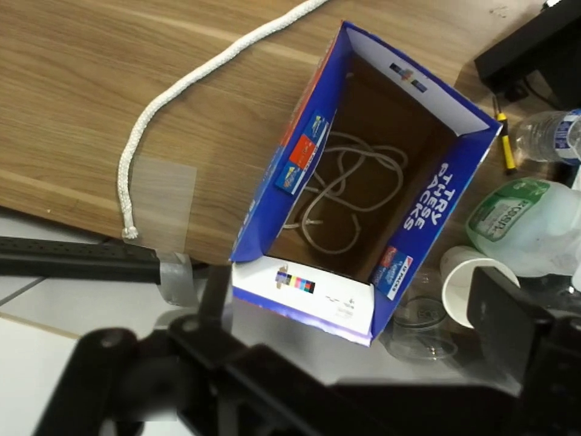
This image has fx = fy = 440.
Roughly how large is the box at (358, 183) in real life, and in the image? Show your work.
Real span ≈ 26.0 cm
Endpoints: (282, 315), (425, 69)
Span in pixels = √((425 - 282)² + (315 - 69)²) = 285 px
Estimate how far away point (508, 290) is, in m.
0.14
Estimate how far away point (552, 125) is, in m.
0.52
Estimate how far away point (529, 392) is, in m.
0.08
